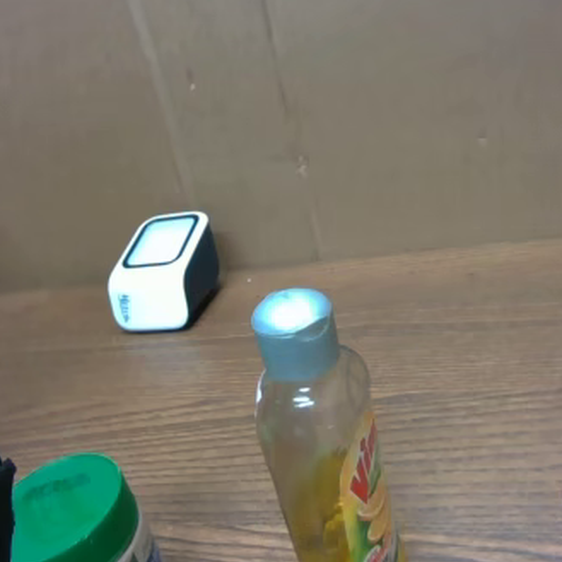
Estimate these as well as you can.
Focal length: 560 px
Moving the smooth green plastic lid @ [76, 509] the greatest distance sideways to touch a side border, which border, right or left, would it touch?
=> Right.
In a mirror-image copy of the picture, is the bottle @ [315, 415] farther right than the smooth green plastic lid?
=> No.
To drag a selection box from the center of the smooth green plastic lid to the center of the bottle @ [315, 415] in top-origin pixel coordinates, would the y displacement be negative or positive?
=> Negative.
